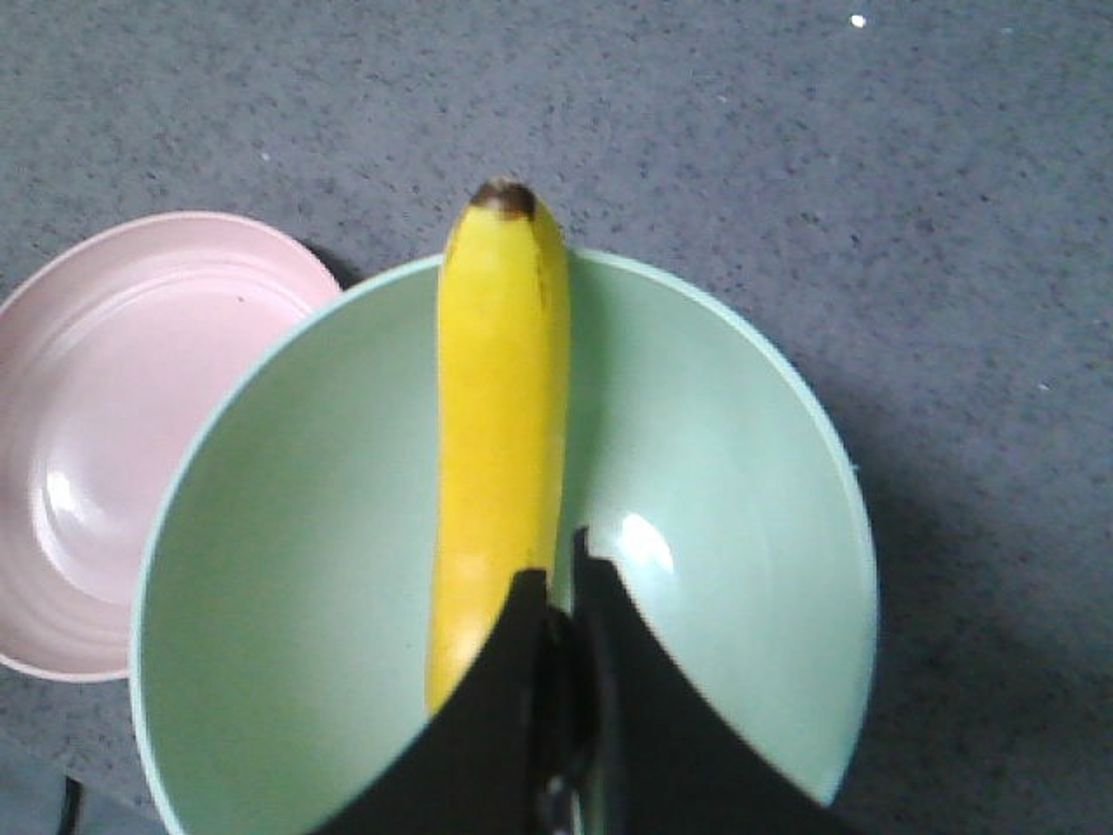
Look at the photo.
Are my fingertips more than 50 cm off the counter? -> nope
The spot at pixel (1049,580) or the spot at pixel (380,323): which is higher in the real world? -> It's the spot at pixel (380,323).
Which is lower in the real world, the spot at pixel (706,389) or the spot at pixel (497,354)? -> It's the spot at pixel (706,389).
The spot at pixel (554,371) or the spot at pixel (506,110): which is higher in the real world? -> The spot at pixel (554,371) is higher.
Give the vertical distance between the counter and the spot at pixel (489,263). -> Its height is 12.5 cm.
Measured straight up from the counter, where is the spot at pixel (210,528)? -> It's 8.1 cm up.
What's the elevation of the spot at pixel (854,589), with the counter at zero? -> It's 9.4 cm up.
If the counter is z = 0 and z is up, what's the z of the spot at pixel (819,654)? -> It's 8.1 cm up.
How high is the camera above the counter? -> It's 31.4 cm up.
